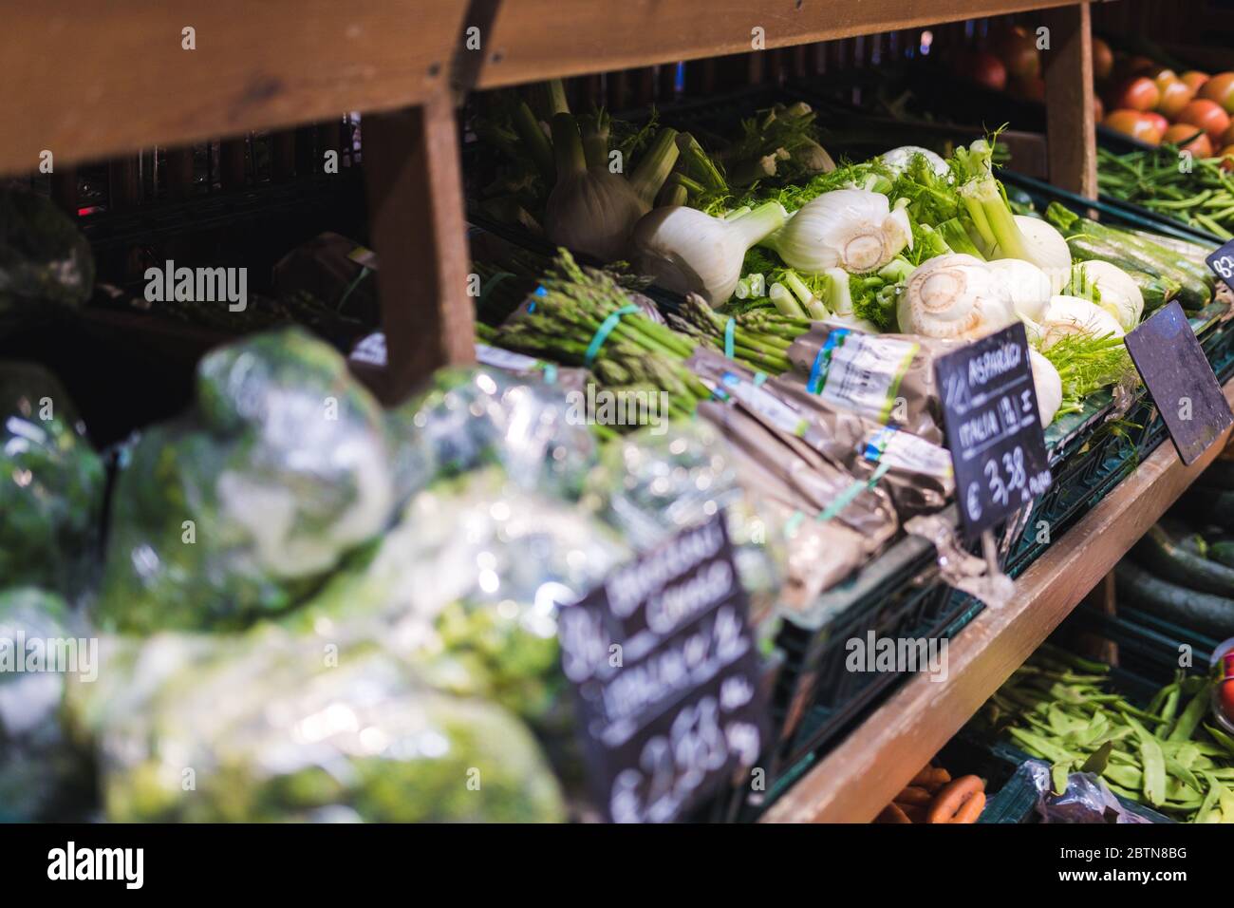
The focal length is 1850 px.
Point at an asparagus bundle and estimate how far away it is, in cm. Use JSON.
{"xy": [616, 351], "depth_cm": 126.6}
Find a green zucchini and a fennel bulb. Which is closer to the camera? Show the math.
Green zucchini: at (1139, 263), depth ≈ 177.3 cm
Fennel bulb: at (843, 233), depth ≈ 158.2 cm
Comparison: 158.2 < 177.3
Closer to the camera: fennel bulb
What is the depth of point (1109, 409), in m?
1.498
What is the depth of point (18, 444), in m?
1.003
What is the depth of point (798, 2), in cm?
127.4
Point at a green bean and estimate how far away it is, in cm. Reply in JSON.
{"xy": [1150, 764], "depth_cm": 164.7}
